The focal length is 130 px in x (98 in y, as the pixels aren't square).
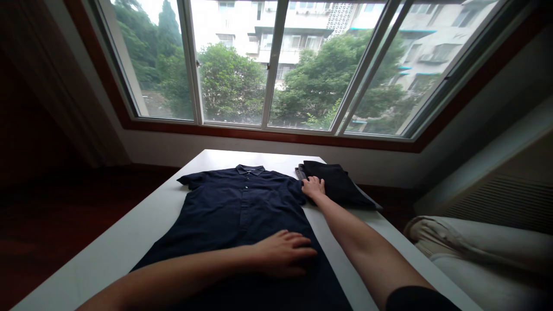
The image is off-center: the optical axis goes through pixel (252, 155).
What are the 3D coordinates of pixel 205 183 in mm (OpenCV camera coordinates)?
(-221, 179, 639)

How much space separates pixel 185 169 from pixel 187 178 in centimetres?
16.9

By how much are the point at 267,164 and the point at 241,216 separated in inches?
18.49

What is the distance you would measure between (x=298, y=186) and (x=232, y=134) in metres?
1.329

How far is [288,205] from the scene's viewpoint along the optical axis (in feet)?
1.706

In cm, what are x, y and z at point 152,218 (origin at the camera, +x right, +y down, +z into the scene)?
(-32.5, 27.5, 43.6)

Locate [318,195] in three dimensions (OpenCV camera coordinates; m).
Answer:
(0.244, 0.200, 0.497)

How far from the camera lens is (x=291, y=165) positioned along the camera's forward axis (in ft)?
2.823

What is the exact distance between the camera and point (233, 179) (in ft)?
2.200

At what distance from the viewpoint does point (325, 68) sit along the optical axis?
7.201m

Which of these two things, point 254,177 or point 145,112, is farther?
point 145,112

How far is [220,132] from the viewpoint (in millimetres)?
1719

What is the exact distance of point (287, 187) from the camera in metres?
0.622

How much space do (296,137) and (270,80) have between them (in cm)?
99.9

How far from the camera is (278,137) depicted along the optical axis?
1812 mm

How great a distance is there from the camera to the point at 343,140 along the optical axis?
5.934ft

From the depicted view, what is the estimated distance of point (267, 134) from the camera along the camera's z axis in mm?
1747

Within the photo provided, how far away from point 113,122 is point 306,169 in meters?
2.162

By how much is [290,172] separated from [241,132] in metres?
1.098
